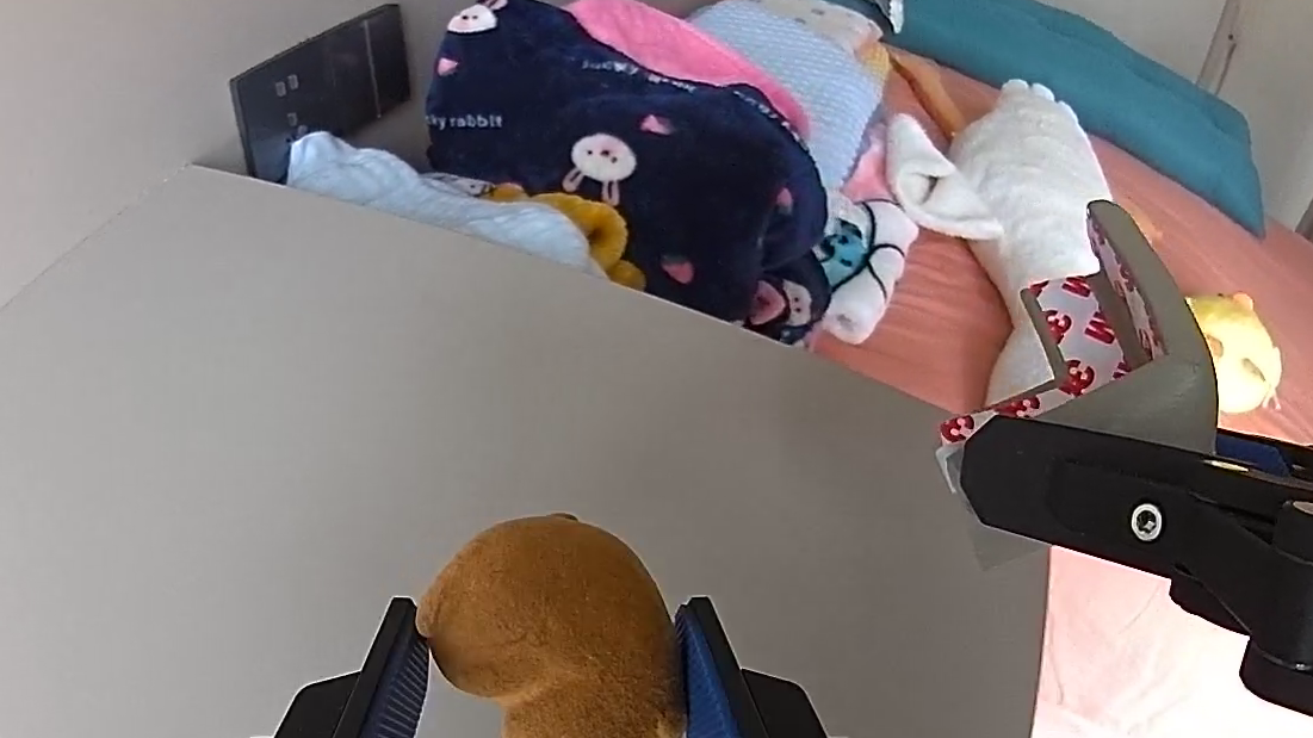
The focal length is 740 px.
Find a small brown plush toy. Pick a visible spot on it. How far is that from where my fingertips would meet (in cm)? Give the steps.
Where the fingertips would meet: pixel (552, 649), depth ≈ 13.1 cm
Small brown plush toy: pixel (547, 621), depth ≈ 10.2 cm
Ahead = object depth - fingertip depth = 10.2 - 13.1 = -2.9 cm
Right of the fingertips ≈ -0.1 cm
Down from the fingertips ≈ -1.2 cm
Total distance = sqrt(ahead^2 + right^2 + down^2) = sqrt((-2.9)^2 + (-0.1)^2 + (-1.2)^2) = 3.1 cm
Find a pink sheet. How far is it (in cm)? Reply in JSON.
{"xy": [1144, 712], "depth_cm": 66.3}
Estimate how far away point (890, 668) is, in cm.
21.2
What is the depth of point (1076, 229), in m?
0.702
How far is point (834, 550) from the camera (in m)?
0.238
